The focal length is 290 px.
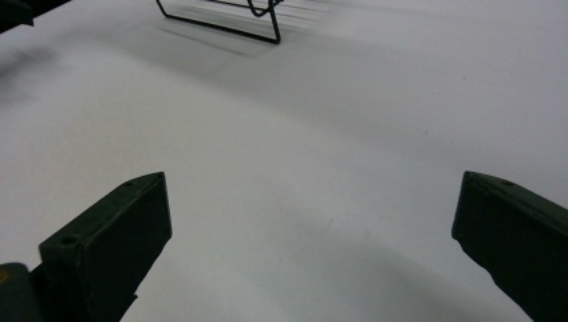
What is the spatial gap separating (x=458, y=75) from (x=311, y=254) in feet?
0.52

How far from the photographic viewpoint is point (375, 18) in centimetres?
26.9

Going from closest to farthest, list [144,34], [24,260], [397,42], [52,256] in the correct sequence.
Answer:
[52,256] → [24,260] → [397,42] → [144,34]

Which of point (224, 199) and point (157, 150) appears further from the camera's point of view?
point (157, 150)

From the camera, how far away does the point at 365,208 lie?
0.15m

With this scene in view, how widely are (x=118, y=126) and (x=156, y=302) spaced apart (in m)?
0.16

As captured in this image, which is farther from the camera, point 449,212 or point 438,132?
point 438,132

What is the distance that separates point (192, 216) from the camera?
0.17 m

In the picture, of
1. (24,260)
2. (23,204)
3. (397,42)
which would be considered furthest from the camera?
(397,42)

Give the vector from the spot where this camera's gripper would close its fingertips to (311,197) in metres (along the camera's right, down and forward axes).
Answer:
(0.006, 0.014, 0.047)

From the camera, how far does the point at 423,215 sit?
141 mm

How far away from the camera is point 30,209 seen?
7.75 inches

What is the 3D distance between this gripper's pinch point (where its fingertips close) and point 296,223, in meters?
0.05

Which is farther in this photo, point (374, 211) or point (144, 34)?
point (144, 34)

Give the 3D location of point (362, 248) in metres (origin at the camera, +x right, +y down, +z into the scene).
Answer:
(0.037, 0.041, 0.136)

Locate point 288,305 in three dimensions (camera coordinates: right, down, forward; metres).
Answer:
(0.002, 0.063, 0.127)

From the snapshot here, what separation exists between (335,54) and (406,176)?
0.13 meters

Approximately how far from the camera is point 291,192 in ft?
0.54

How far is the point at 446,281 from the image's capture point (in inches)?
4.75

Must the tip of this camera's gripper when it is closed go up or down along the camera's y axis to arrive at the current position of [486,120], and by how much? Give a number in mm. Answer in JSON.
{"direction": "up", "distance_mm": 30}

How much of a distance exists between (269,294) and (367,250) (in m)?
0.05

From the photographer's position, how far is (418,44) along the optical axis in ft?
0.76

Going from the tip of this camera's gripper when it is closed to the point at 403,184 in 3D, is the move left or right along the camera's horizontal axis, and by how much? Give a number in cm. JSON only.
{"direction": "right", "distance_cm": 5.5}

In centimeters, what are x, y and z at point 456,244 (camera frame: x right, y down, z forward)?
(7.7, 3.7, 12.9)

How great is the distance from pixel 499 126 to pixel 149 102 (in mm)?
258

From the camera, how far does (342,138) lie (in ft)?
0.60

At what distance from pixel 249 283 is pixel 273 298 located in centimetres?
1.4
